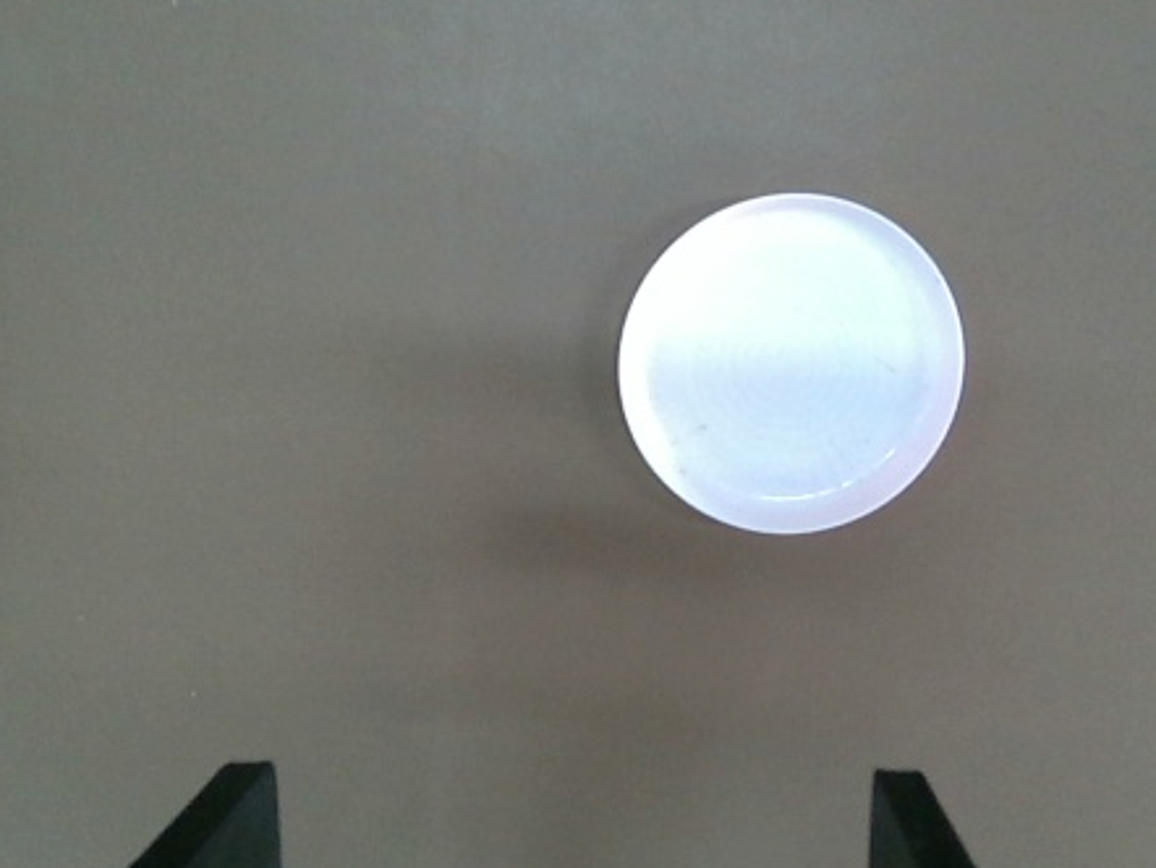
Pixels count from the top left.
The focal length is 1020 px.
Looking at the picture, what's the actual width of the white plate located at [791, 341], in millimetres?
Maybe 185 mm.
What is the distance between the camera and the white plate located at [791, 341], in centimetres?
Close to 55.1 cm.
